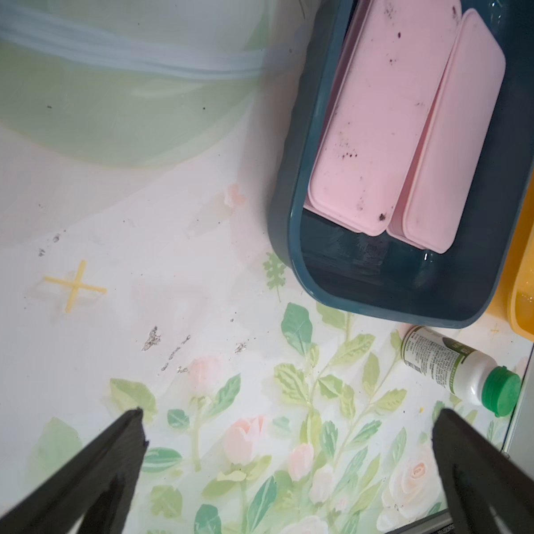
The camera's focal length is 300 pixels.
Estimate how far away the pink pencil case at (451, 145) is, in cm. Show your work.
Physical size ≈ 20.6 cm
Edges: (416, 246), (491, 34)
Size in pixels = √((491 - 416)² + (246 - 34)²) = 225 px
Distance = focal length × physical size / size in pixels = 300 × 20.6 / 225 = 27.5 cm
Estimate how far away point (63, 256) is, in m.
0.181
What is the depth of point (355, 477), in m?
0.347
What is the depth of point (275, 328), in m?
0.262
